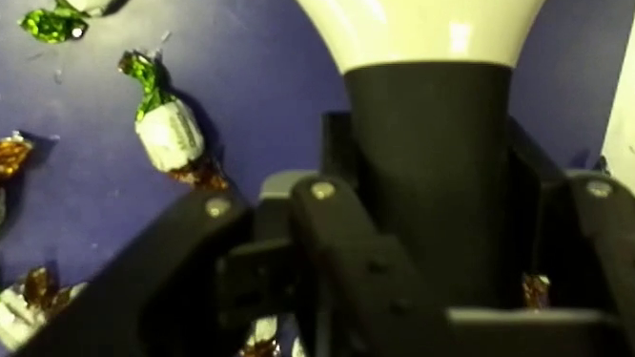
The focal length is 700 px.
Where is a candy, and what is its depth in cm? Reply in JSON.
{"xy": [169, 131], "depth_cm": 24.3}
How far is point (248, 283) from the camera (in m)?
0.12
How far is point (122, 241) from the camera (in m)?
0.27
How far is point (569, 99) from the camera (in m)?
0.25
